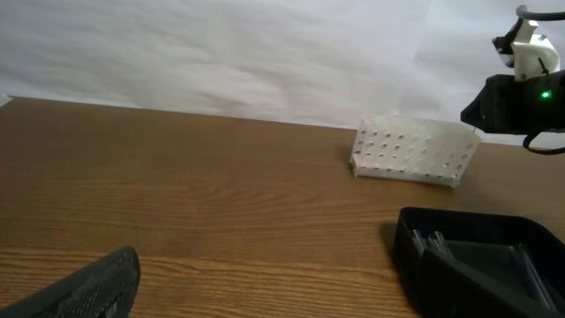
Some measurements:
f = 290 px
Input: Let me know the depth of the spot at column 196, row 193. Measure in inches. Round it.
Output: 15 in
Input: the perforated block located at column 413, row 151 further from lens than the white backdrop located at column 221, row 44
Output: No
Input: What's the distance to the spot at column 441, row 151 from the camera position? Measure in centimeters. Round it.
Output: 46 cm
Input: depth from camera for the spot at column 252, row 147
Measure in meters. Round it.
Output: 0.52 m
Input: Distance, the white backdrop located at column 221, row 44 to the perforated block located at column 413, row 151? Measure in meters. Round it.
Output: 0.40 m
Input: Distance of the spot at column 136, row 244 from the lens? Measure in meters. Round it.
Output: 0.31 m
